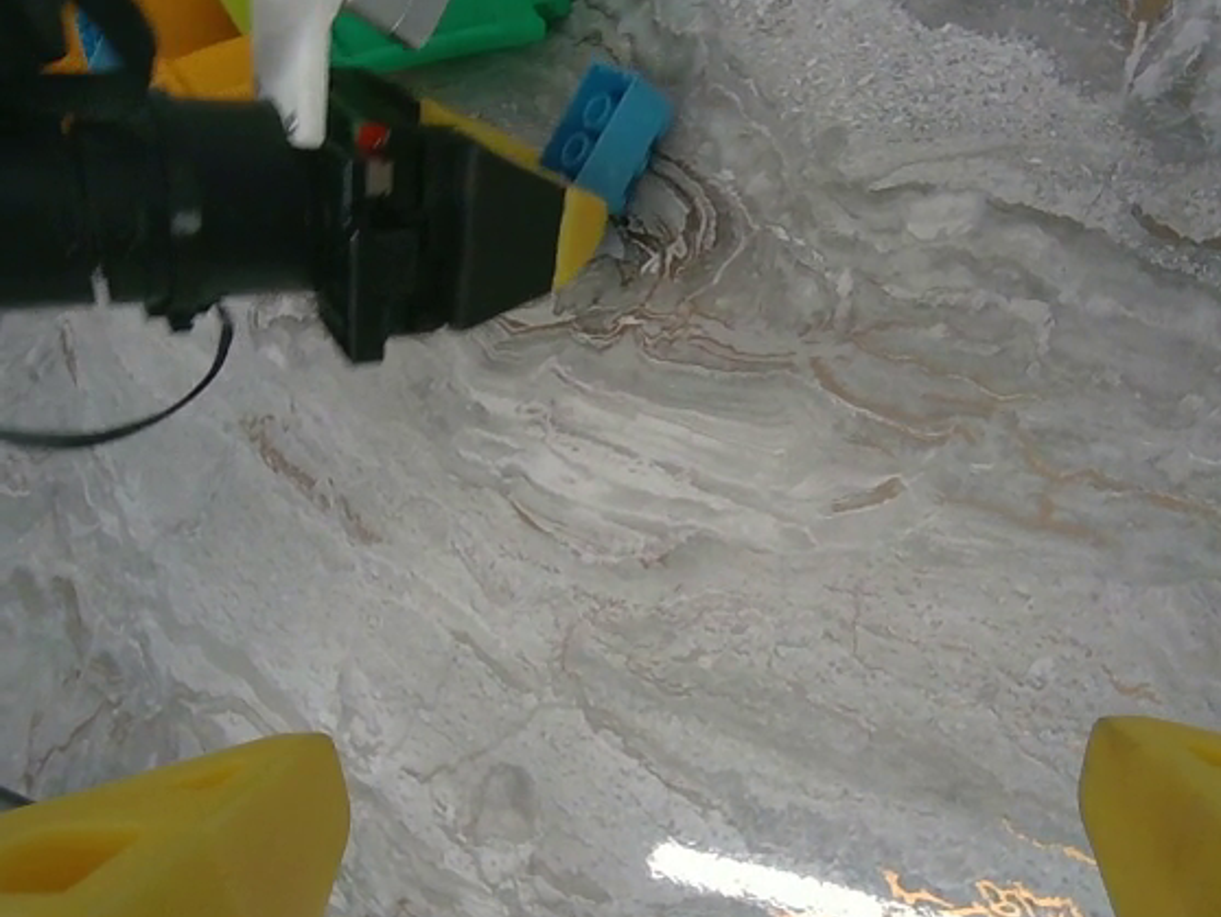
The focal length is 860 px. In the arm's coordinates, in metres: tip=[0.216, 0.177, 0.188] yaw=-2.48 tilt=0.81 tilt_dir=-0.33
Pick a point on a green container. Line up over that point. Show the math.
Green container: pixel (504, 5)
Where the gripper would land: (1019, 675)
Gap right in the image ≈ -0.156 m
Gap up in the image ≈ 0.251 m
Image right, in the arm's axes = (cos(yaw), sin(yaw)) = (cos(-2.48), sin(-2.48)) = (-0.789, -0.614)
Image up, in the arm's axes = (-sin(yaw), cos(yaw)) = (0.614, -0.789)
Move = gap right × image right + gap up × image up = -0.156 × (-0.789, -0.614) + 0.251 × (0.614, -0.789) = (0.277, -0.102) m
Target = tip + move = (0.216, 0.177) + (0.277, -0.102) = (0.493, 0.075) m
Distance to move = √(0.277² + (-0.102)²) = 0.295 m
Lined up to begin with (within 0.02 m)? 0.295 ≥ 0.02, so no
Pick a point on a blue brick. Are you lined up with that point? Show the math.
Blue brick: pixel (609, 130)
Where the gripper would land: (1019, 675)
Gap right in the image ≈ -0.113 m
Gap up in the image ≈ 0.188 m
Image right, in the arm's axes = (cos(yaw), sin(yaw)) = (cos(-2.48), sin(-2.48)) = (-0.789, -0.614)
Image up, in the arm's axes = (-sin(yaw), cos(yaw)) = (0.614, -0.789)
Move = gap right × image right + gap up × image up = -0.113 × (-0.789, -0.614) + 0.188 × (0.614, -0.789) = (0.205, -0.079) m
Target = tip + move = (0.216, 0.177) + (0.205, -0.079) = (0.421, 0.098) m
Distance to move = √(0.205² + (-0.079)²) = 0.220 m
Lined up (within 0.02 m)? 0.220 ≥ 0.02, so no
